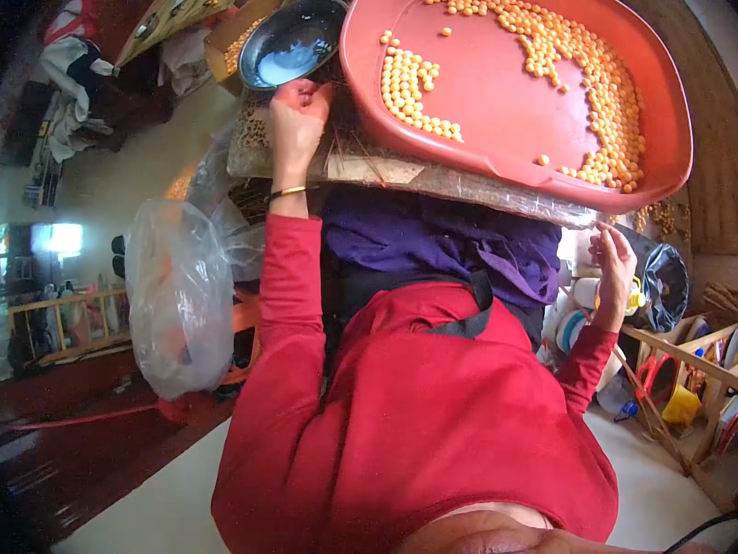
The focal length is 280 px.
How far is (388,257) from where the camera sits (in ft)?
1.47

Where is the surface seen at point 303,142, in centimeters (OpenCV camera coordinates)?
(-7.2, -14.2, 27.4)

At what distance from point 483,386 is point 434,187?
0.25 metres

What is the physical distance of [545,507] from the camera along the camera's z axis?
4.67 inches

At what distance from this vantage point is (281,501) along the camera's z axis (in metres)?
0.13

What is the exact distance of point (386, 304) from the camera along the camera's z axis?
14.46 inches

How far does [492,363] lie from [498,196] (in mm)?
213

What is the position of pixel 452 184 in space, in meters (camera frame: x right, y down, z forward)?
(0.106, -0.120, 0.342)

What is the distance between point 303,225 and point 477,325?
0.23m

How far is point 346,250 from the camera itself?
0.47 metres

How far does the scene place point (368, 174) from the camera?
36.6cm

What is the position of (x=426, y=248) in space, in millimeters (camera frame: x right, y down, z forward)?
(90, -45, 439)

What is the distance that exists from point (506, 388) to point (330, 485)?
0.575 ft

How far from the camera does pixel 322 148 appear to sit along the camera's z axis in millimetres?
374

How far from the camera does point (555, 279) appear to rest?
0.39m

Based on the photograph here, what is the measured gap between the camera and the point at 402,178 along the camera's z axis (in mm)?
356
